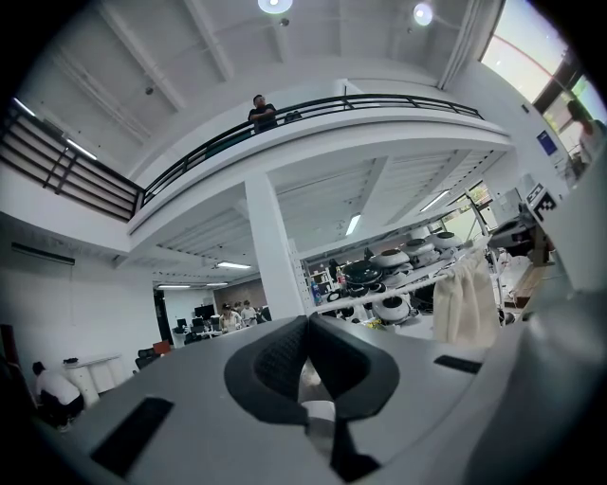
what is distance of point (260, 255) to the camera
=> Its depth is about 1.01 m.
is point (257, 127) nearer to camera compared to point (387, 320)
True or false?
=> False
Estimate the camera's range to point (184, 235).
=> It's about 2.07 m away.
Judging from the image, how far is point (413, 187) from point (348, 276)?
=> That's roughly 3.09 m.
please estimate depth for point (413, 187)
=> Roughly 2.75 m.
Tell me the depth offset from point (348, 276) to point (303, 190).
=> 0.89 m, approximately.
